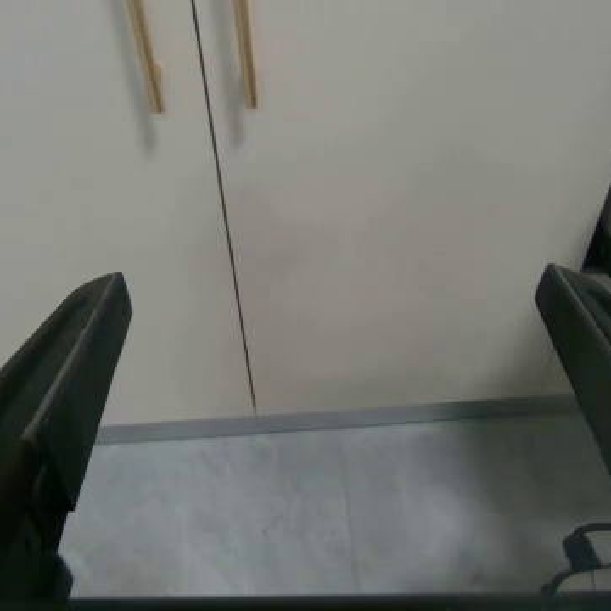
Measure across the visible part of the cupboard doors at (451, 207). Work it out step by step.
True size ~ 38.8 cm
Edges: (228, 207), (599, 207)
Size in pixels = 599 - 228 = 371 px
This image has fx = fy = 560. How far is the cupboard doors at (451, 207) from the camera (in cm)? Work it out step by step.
Depth = focal length * true size / size in pixels = 560 * 38.8 / 371 = 58.6 cm
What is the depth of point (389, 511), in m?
0.765
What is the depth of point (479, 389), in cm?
76.4
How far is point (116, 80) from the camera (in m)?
0.461
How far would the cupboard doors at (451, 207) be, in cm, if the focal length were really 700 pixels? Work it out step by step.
Depth = focal length * true size / size in pixels = 700 * 38.8 / 371 = 73.2 cm
